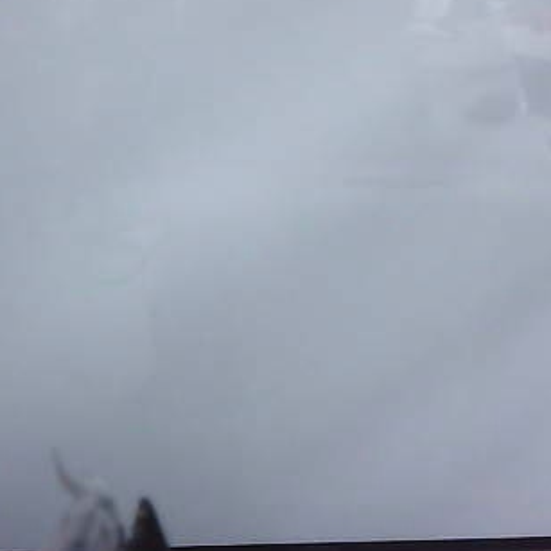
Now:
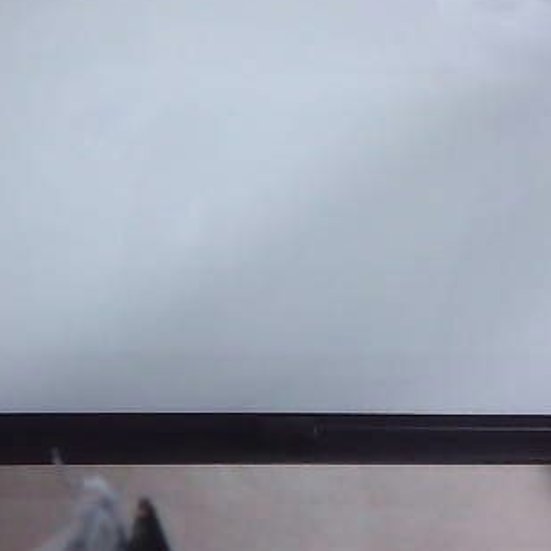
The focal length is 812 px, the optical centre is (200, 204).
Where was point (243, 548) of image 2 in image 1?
out of view
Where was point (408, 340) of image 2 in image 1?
[426, 463]
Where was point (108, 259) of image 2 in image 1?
[127, 391]
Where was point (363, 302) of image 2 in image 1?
[379, 426]
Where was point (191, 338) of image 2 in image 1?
[210, 468]
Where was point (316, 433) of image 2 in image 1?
out of view
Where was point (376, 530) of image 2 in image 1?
out of view
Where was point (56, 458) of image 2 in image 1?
out of view
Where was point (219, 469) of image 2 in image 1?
out of view
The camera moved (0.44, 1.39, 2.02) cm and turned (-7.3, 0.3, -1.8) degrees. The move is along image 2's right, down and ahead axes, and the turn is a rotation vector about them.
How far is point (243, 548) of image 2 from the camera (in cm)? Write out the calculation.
Same point in image 1: out of view, so can't triangulate
Depth ≈ 39.1 cm
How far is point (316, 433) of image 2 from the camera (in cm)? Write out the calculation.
Same point in image 1: out of view, so can't triangulate
Depth ≈ 46.8 cm
